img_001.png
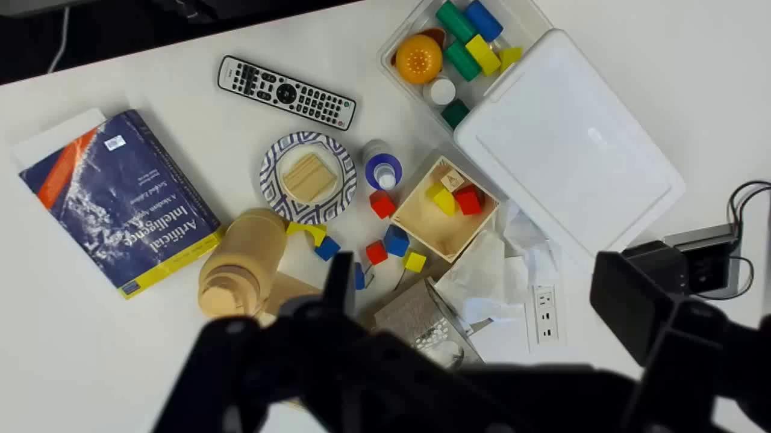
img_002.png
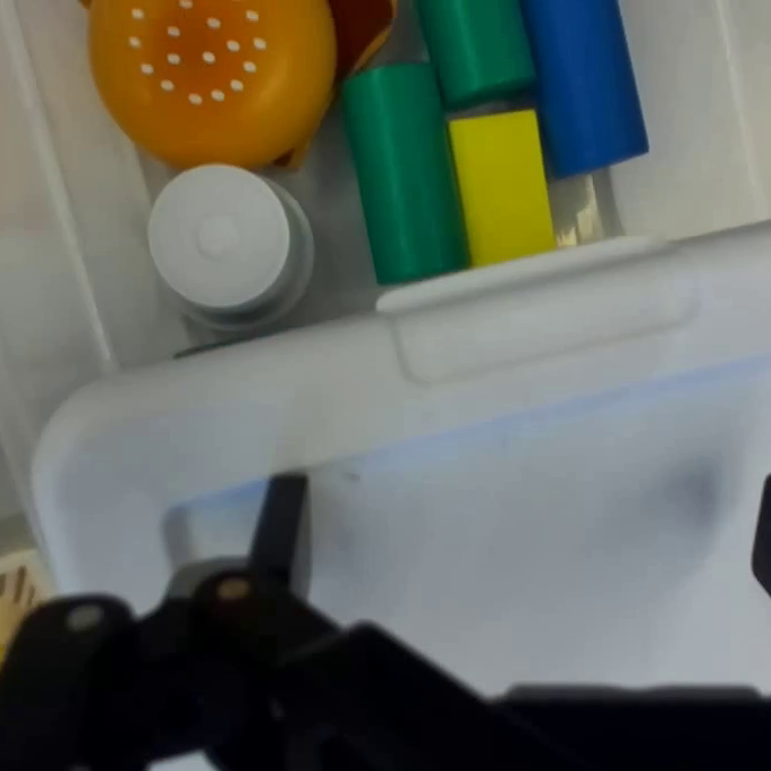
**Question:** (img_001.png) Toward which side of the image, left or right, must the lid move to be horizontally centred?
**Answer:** left

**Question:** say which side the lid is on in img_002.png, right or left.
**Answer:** left

